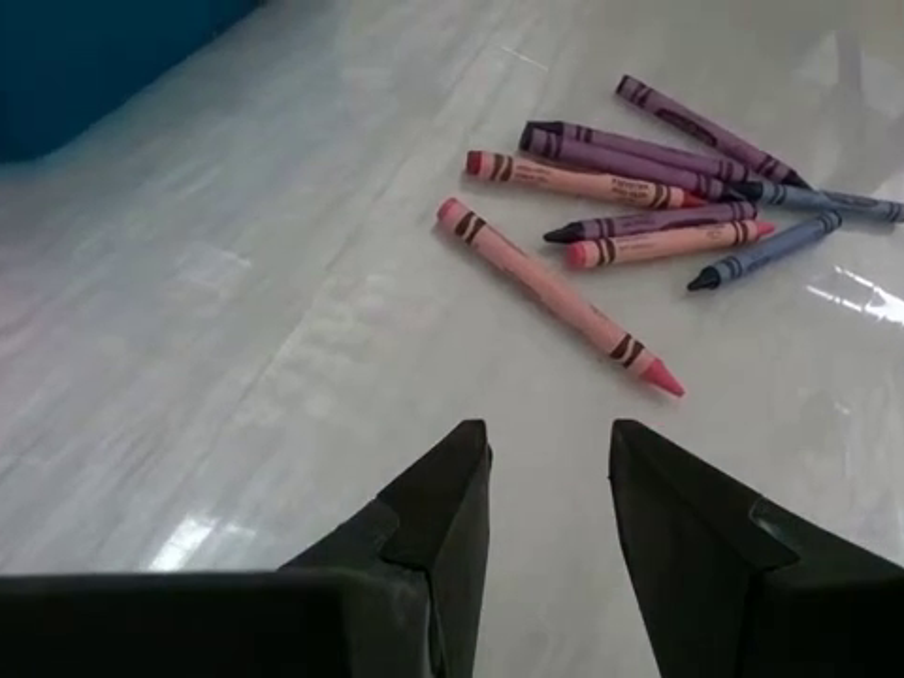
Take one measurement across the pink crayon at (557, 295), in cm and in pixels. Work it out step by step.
Physical size ≈ 9.2 cm
Edges: (441, 206), (682, 392)
Apparent size = sqrt((682 - 441)^2 + (392 - 206)^2) = 304 px
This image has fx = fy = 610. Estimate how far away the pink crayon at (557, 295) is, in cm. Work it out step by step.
Depth = focal length * physical size / apparent size = 610 * 9.2 / 304 = 18.5 cm
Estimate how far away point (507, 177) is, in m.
0.208
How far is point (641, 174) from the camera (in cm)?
22.1
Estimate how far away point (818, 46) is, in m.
0.344
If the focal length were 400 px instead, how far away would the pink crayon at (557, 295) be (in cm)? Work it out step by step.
Depth = focal length * physical size / apparent size = 400 * 9.2 / 304 = 12.1 cm
